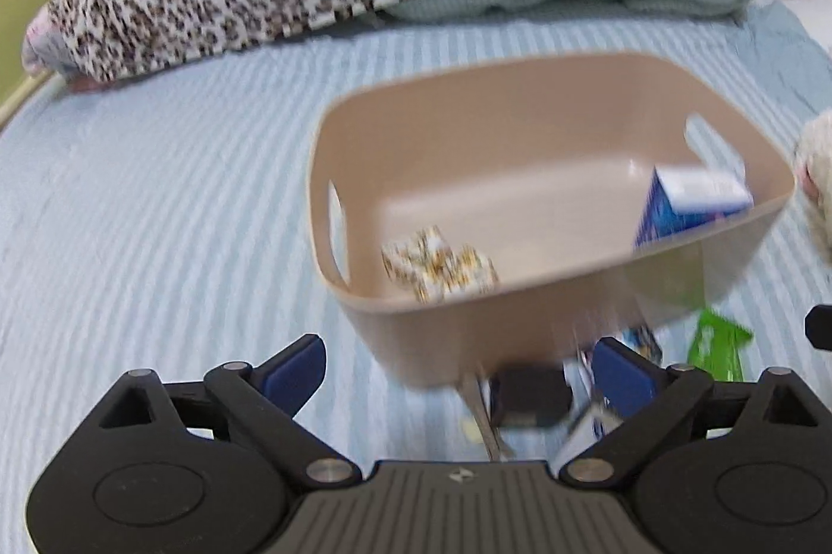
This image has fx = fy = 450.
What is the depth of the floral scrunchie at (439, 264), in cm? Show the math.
Actual size ≈ 7.3 cm
Edges: (387, 273), (481, 254)
Size in the image = √((481 − 387)² + (273 − 254)²) = 96 px
Distance = focal length × actual size / size in the image = 450 × 7.3 / 96 = 34.2 cm
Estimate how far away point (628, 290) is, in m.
0.22
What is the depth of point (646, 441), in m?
0.07
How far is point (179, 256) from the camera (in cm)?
34.8
